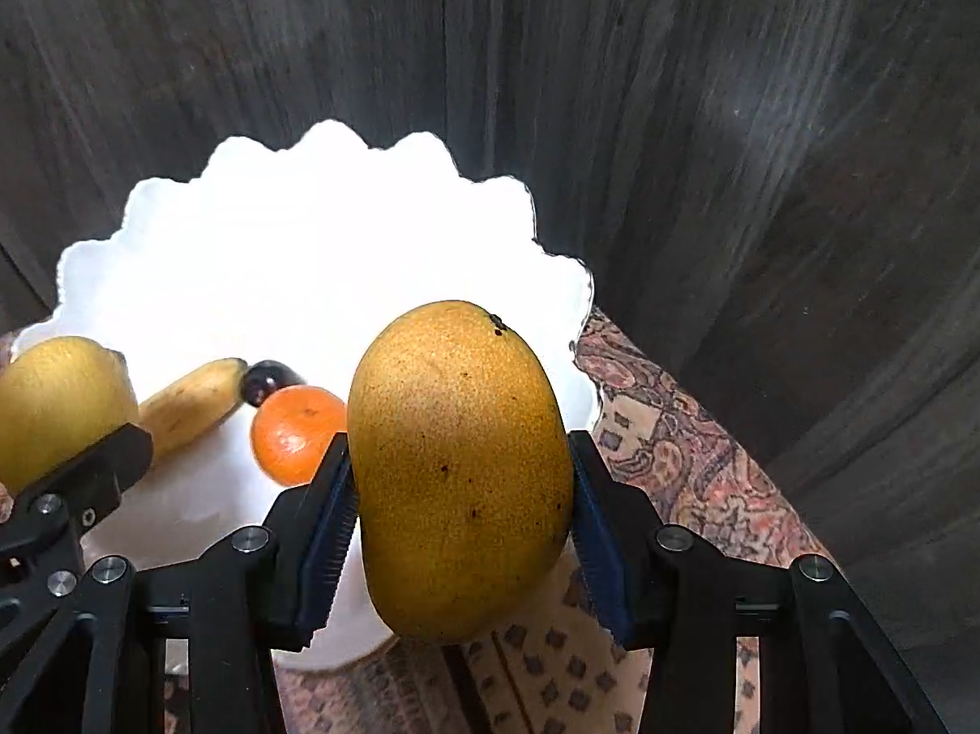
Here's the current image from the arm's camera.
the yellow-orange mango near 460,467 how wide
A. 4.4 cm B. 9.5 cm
A.
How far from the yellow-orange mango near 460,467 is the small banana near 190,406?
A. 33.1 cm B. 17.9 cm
B.
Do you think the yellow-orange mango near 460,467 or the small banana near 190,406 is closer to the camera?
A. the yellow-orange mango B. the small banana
A.
